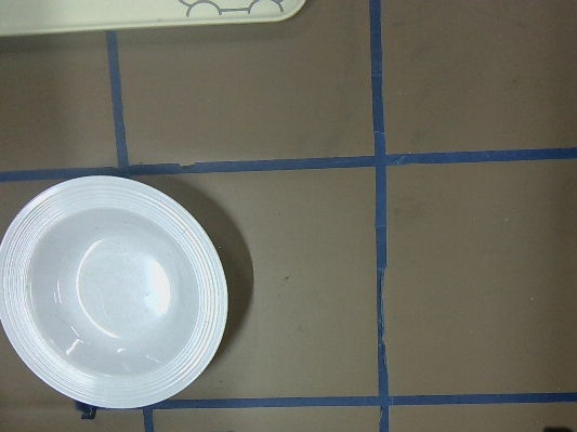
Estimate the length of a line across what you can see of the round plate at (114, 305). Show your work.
Physical span ≈ 22.0 cm
Edges: (113, 178), (113, 407)
Span in pixels = 407 - 178 = 229 px
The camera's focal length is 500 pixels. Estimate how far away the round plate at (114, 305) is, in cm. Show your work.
Distance = focal length * physical span / span in pixels = 500 * 22.0 / 229 = 48.0 cm
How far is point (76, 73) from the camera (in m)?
0.466
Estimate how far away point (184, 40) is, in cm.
45.8
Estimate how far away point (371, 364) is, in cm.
50.2
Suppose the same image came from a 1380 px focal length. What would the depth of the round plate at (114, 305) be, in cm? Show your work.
Distance = focal length * physical span / span in pixels = 1380 * 22.0 / 229 = 132.6 cm
